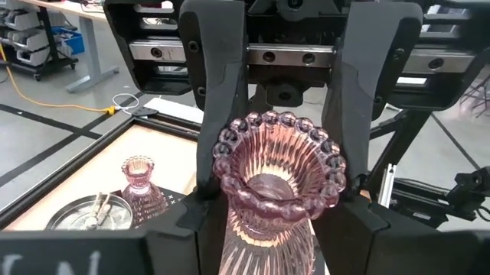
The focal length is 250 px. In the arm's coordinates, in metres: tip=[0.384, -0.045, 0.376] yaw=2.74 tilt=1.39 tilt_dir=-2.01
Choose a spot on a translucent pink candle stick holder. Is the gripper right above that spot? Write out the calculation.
Translucent pink candle stick holder: at (278, 172)
Spot straight below the gripper: (269, 183)
Offset right in the image ~ 0.000 m
Offset up in the image ~ -0.008 m, ignoring height (the point only appears above the landing spot because of the viewpoint)
Image right, in the arm's axes = (cos(yaw), sin(yaw)) = (cos(2.74), sin(2.74)) = (-0.920, 0.391)
Image up, in the arm's axes = (-sin(yaw), cos(yaw)) = (-0.391, -0.920)
Move = offset right * image right + offset up * image up = 0.000 * (-0.920, 0.391) + (-0.008) * (-0.391, -0.920) = (0.003, 0.007) m
New position = tip + move = (0.384, -0.045) + (0.003, 0.007) = (0.387, -0.038) m
Distance to move = sqrt(0.003**2 + 0.007**2) = 0.008 m
Lined up (within 0.02 m)? 0.008 < 0.02, so yes
